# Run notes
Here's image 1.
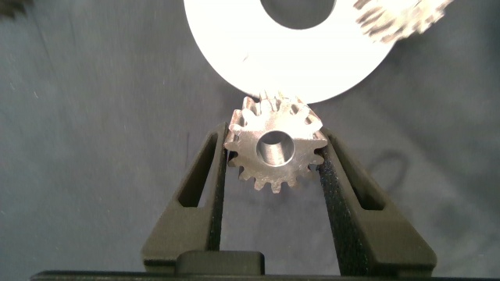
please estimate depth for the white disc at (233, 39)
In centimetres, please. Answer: About 16.1 centimetres
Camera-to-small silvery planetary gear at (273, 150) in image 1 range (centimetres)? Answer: About 11.6 centimetres
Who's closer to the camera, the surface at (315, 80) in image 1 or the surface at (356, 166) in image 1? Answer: The surface at (356, 166) in image 1
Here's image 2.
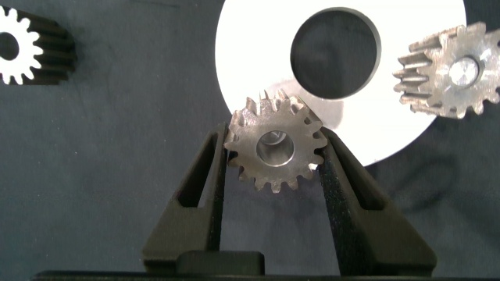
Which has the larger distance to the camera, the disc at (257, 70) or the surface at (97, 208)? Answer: The surface at (97, 208)
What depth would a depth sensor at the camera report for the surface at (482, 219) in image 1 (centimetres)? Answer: About 19.8 centimetres
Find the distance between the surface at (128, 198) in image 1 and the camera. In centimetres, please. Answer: About 18.6 centimetres
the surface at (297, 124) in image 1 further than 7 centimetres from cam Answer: Yes
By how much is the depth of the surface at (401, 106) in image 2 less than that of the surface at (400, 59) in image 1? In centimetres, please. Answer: 2.3 centimetres
